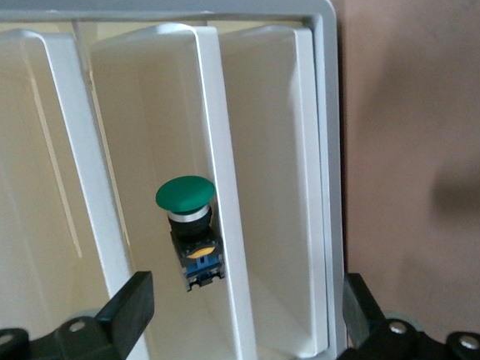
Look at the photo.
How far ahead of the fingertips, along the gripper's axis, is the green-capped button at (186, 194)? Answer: 5.2 cm
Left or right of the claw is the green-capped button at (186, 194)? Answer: left
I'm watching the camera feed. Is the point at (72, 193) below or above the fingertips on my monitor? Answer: above
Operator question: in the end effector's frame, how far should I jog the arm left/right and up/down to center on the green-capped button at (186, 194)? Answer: left: 4.4 cm, up: 4.1 cm
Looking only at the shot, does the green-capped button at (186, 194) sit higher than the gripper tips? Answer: yes
